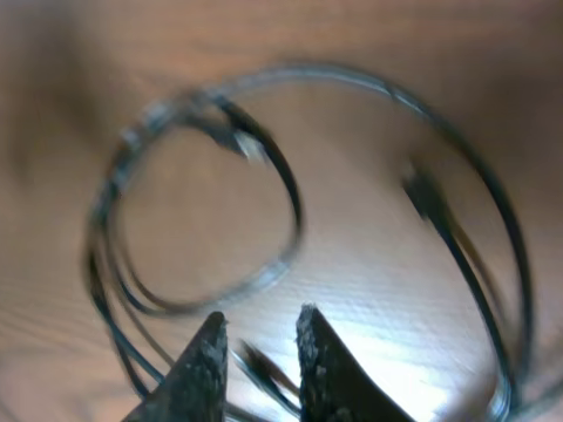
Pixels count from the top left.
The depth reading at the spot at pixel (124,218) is 9.5 in.
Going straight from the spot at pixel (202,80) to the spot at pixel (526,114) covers 6.4 in.
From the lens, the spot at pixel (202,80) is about 8.7 in away.
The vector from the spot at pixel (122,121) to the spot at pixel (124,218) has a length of 2.5 in.
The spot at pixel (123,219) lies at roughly 9.5 in from the camera.
